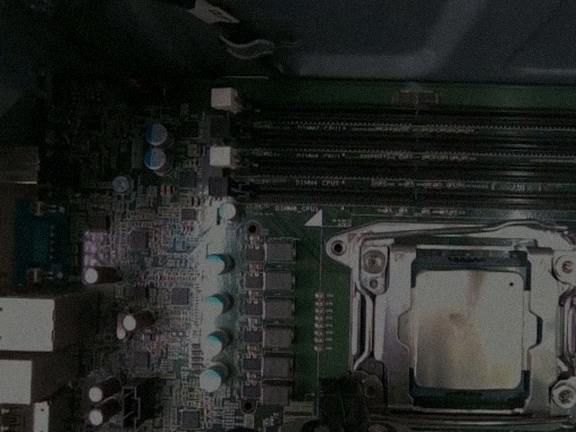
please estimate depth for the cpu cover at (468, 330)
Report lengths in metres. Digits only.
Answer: 0.152
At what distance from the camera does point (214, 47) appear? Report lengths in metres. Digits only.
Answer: 0.155
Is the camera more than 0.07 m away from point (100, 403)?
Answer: Yes
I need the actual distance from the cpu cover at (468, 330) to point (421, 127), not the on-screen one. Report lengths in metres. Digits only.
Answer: 0.075
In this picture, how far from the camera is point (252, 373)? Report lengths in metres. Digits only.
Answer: 0.164
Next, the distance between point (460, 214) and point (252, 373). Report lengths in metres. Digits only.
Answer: 0.097
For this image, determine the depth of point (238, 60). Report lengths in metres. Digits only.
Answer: 0.163
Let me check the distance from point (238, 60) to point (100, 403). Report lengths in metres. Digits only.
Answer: 0.131
